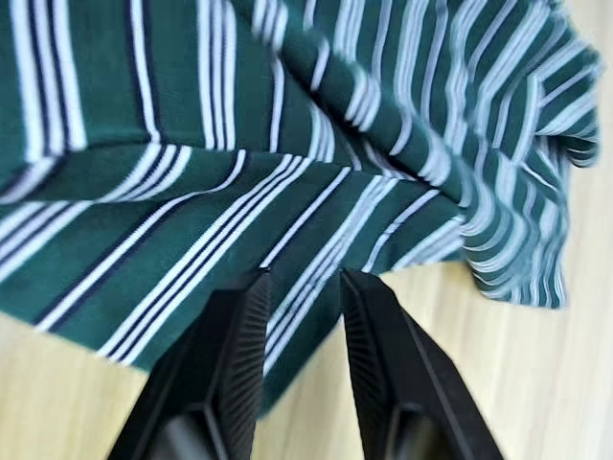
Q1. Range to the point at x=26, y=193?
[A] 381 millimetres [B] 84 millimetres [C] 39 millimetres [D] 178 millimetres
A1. [B]

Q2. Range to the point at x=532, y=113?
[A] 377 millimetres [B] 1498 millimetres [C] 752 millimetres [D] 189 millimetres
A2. [D]

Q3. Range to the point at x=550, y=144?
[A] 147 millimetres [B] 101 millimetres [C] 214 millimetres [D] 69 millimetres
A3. [C]

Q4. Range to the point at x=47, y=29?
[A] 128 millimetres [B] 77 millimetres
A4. [B]

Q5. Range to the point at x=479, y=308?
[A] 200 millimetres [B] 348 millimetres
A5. [A]

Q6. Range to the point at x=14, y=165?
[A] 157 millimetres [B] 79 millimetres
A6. [B]

